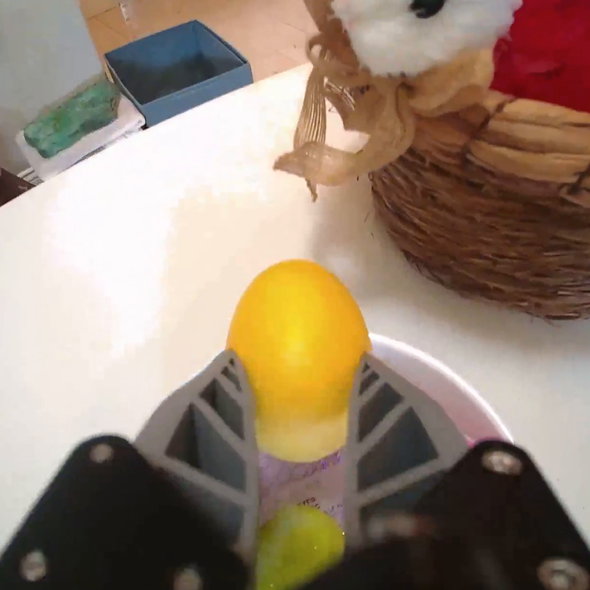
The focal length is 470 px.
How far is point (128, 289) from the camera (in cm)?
25.9
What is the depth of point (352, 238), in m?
0.270
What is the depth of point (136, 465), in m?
0.076
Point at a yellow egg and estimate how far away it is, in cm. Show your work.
Location: (298, 336)
Edge pixels: (275, 265), (332, 451)
Span in the image = sqrt((332 - 275)^2 + (451 - 265)^2) = 195 px
Actual span: about 5.2 cm
Distance = focal length * actual span / span in the image = 470 * 5.2 / 195 = 12.5 cm
